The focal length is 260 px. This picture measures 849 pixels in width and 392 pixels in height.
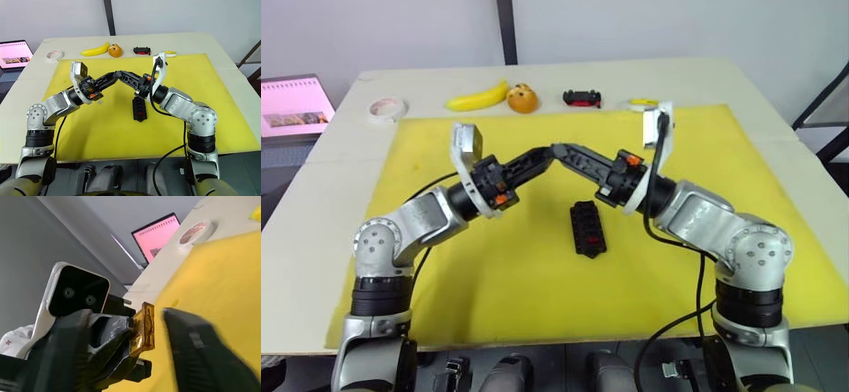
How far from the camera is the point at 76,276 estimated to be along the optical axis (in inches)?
8.05

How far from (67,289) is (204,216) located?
2.234ft

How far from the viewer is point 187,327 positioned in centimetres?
8.0

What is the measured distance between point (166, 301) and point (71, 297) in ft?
1.18

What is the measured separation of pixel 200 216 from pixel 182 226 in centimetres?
6.5

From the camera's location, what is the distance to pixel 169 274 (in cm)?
64.5

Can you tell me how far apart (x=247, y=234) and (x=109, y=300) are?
0.38m

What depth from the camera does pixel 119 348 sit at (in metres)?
0.11

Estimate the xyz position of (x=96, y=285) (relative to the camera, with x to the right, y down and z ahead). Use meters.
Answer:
(-0.028, -0.007, 0.210)

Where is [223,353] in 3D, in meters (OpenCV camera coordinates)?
(0.024, 0.016, 0.071)

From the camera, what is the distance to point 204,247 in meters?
0.59

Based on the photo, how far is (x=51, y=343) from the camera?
0.07 meters

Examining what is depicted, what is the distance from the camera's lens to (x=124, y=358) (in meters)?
0.11

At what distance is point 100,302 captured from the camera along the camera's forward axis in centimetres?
20.9

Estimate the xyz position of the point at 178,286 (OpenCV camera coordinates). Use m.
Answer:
(0.097, -0.016, 0.553)

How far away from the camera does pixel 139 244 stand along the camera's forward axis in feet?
4.43
